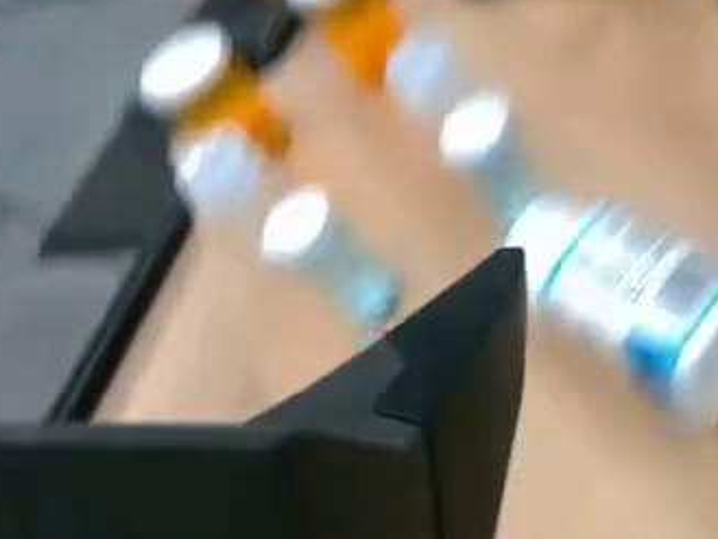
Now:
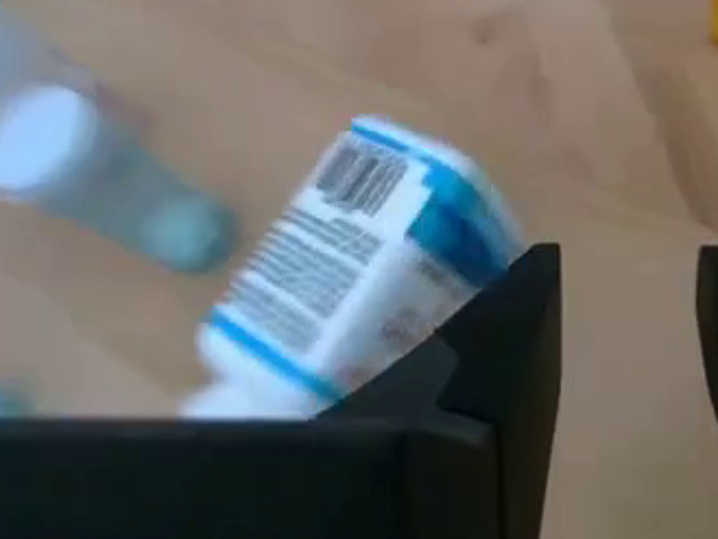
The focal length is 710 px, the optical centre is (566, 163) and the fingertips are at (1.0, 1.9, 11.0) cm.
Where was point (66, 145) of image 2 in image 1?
[496, 134]
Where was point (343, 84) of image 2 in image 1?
[639, 146]
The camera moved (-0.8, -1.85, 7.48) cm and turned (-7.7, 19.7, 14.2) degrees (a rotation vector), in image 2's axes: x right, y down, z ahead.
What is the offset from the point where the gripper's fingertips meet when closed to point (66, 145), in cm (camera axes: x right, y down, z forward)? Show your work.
Match in image 1: (496, 134)
Lens distortion: small
Without the rotation = (496, 134) rotated by (7.7, -19.7, -14.2) degrees = (211, 82)
Shift in x = 211 - 66 = 145 px
Pixels from centre = 211 - 566 = -355 px
Depth = (focal length · move right - pixels from centre · move ahead) / shift = (710 · (-0.8) - (-355) · 7.48) / 145 = (-568 - (-2655.4)) / 145 = 2087.4 / 145 = 14.4 cm
Right of the camera ≈ -10.3 cm
Down from the camera ≈ -0.4 cm
From the fingertips = (right, down, depth) - fingertips = (-10.3, -0.4, 14.4) - (1.0, 1.9, 11.0) = (-11.3, -2.3, 3.4) cm
Between the fingers? no
